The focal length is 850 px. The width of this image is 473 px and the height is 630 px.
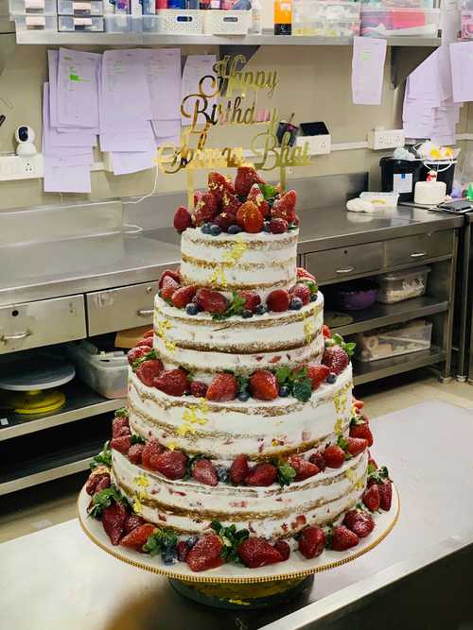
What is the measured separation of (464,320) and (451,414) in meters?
1.90

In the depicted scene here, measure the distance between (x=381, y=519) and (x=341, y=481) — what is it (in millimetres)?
148

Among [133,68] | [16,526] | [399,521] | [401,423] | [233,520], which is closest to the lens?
[233,520]

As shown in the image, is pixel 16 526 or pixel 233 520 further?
pixel 16 526

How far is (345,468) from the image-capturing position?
159cm

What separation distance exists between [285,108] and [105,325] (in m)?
1.75

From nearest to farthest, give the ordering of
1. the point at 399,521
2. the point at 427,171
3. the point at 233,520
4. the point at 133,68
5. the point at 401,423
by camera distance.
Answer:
the point at 233,520 → the point at 399,521 → the point at 401,423 → the point at 133,68 → the point at 427,171

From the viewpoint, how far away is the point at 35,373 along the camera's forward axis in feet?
10.1

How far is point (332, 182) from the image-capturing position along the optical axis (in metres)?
4.46

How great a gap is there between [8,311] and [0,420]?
1.35ft

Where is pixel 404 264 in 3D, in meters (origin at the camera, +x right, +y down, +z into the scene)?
(0.80, -0.24, 4.05)

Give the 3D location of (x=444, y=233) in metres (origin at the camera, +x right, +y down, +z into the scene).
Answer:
(1.03, -0.40, 4.19)

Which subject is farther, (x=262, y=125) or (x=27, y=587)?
(x=262, y=125)

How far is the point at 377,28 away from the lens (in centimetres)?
413

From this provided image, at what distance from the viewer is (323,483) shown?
156 centimetres

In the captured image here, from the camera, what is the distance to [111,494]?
5.37 feet

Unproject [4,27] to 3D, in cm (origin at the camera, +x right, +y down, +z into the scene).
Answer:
(-80, -99, 291)

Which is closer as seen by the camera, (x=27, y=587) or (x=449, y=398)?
(x=27, y=587)

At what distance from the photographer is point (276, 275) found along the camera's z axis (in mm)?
1581

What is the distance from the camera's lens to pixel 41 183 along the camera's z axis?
345 cm

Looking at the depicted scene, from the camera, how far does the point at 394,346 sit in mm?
4266

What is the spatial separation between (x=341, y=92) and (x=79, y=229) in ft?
5.51

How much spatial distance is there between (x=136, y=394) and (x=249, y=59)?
2.63 metres
